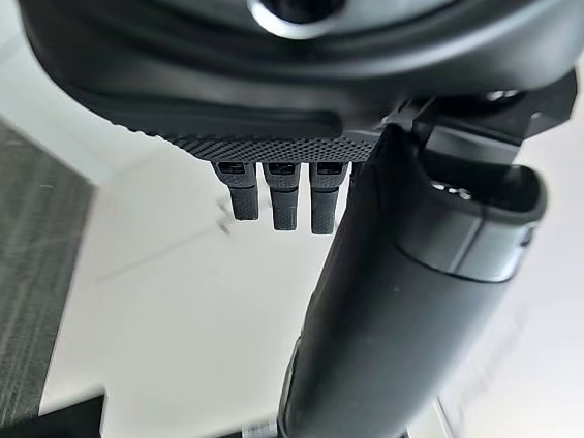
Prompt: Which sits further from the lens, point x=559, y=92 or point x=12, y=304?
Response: Probably point x=12, y=304.

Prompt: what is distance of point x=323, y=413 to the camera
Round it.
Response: That's 4 inches.

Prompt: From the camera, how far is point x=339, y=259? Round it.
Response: Roughly 3 inches from the viewpoint.

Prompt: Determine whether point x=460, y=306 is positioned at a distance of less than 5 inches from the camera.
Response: yep

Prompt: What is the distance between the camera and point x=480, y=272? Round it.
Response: Approximately 2 inches.

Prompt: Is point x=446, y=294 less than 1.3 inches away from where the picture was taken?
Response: nope

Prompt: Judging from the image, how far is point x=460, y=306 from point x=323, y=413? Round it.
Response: Straight line: 2 inches.

